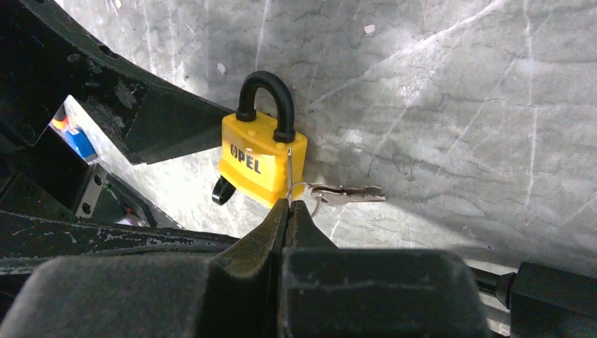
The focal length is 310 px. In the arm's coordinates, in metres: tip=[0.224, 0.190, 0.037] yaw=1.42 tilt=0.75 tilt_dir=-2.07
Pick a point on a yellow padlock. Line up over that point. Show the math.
Yellow padlock: pixel (260, 136)
Going straight down, the gripper lands at: (323, 181)
Error right in the image ≈ -0.025 m
Error up in the image ≈ 0.027 m
Image right, in the arm's axes = (cos(yaw), sin(yaw)) = (cos(1.42), sin(1.42)) = (0.150, 0.989)
Image up, in the arm's axes = (-sin(yaw), cos(yaw)) = (-0.989, 0.150)
Move = error right × image right + error up × image up = -0.025 × (0.150, 0.989) + 0.027 × (-0.989, 0.150) = (-0.030, -0.021) m
New position = tip + move = (0.224, 0.190) + (-0.030, -0.021) = (0.194, 0.169) m
Length of the move = √((-0.030)² + (-0.021)²) = 0.037 m
Lined up before the move (within 0.02 m)? 0.037 ≥ 0.02, so no
